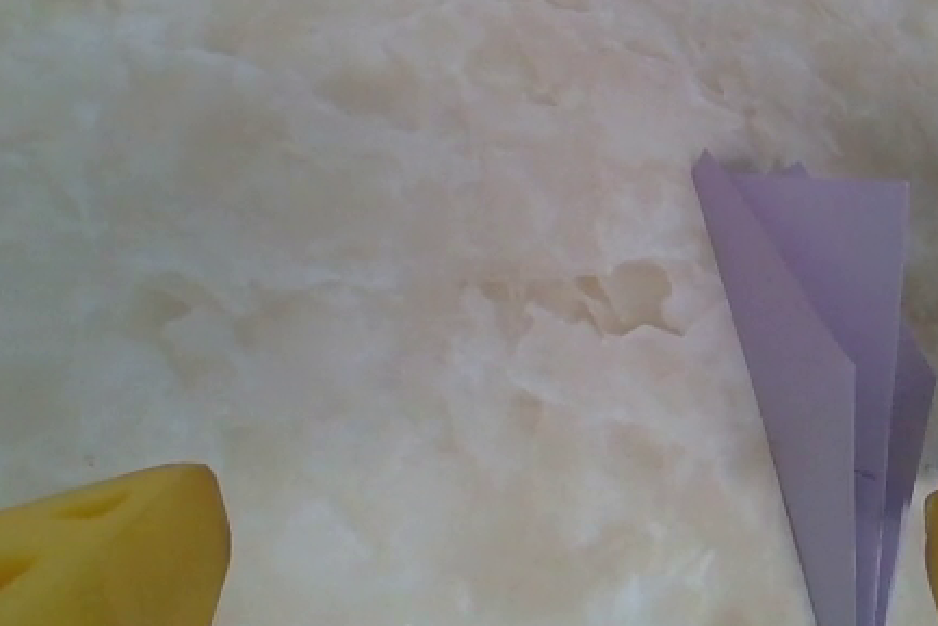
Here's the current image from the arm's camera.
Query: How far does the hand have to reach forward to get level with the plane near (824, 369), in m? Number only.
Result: 0.170
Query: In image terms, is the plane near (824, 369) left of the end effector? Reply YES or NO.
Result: NO
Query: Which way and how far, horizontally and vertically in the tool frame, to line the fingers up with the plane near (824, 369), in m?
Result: 0.085 to the right and 0.108 down
